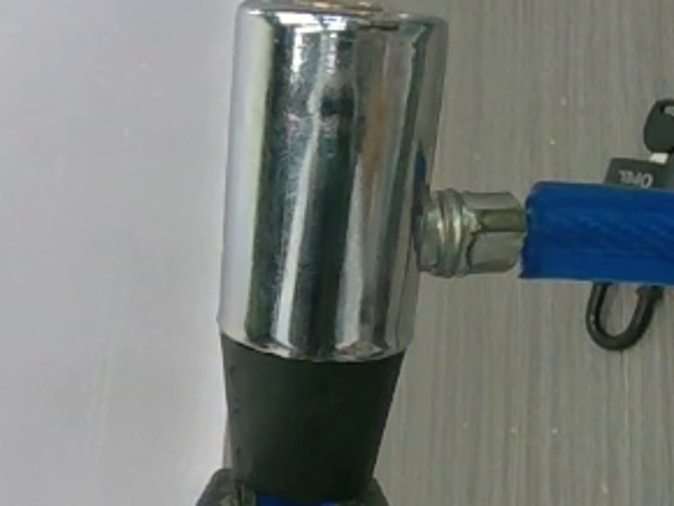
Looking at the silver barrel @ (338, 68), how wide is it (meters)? 0.023 m or so.
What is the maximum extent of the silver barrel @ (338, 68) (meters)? around 0.039 m
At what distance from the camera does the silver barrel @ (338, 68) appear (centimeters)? Maybe 10.7 cm.
